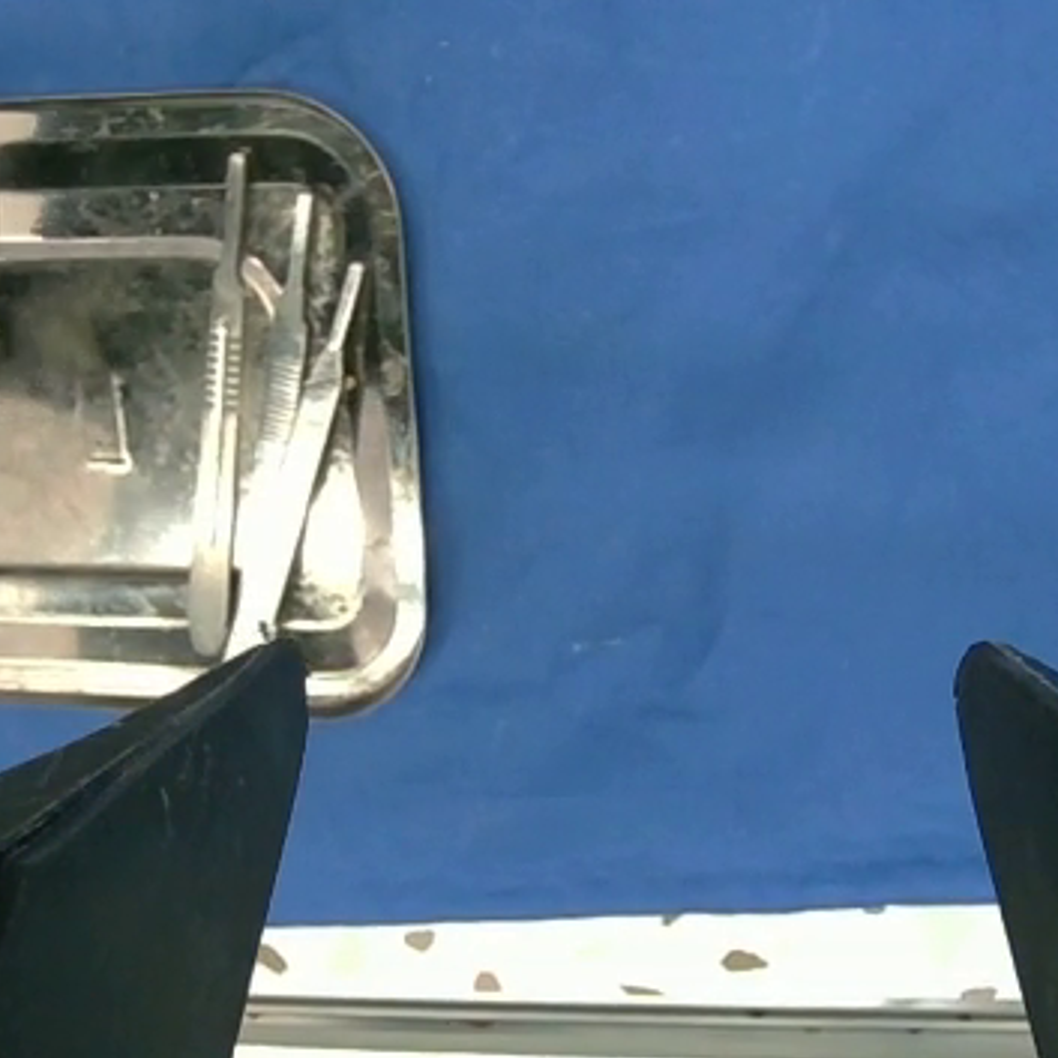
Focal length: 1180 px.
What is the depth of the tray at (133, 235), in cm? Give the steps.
True span ~ 16.8 cm
Edge pixels: (39, 700), (56, 101)
Span in pixels = sqrt((56 - 39)**2 + (700 - 101)**2) = 599 px
Distance = focal length * true span / span in pixels = 1180 * 16.8 / 599 = 33.1 cm
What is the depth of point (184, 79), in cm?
29.3
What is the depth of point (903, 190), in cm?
27.6
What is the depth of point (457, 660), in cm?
32.4
